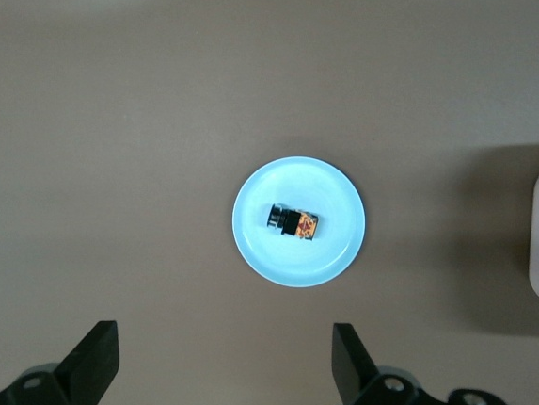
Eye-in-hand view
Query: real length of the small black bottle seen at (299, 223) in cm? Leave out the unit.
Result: 6.6
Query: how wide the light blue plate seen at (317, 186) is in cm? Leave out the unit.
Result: 18.5
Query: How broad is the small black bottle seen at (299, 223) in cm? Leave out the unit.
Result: 3.5
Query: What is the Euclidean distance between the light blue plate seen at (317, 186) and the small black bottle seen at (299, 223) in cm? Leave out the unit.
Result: 6.0
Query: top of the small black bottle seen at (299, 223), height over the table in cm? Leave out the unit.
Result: 3.3
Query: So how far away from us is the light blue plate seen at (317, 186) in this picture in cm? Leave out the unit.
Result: 51.5
